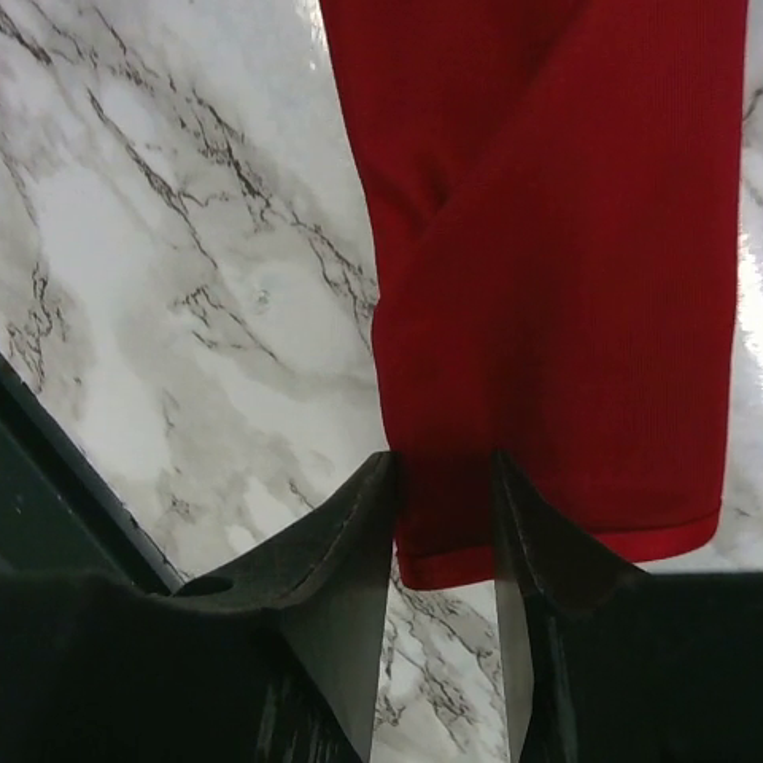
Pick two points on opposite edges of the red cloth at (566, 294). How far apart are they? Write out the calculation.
Actual size ≈ 7.1 cm
Edge pixels: (382, 294), (735, 294)
Apparent size = 735 - 382 = 353 px
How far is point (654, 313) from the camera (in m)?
0.123
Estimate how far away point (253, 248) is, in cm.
15.7
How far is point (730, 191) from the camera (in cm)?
12.4
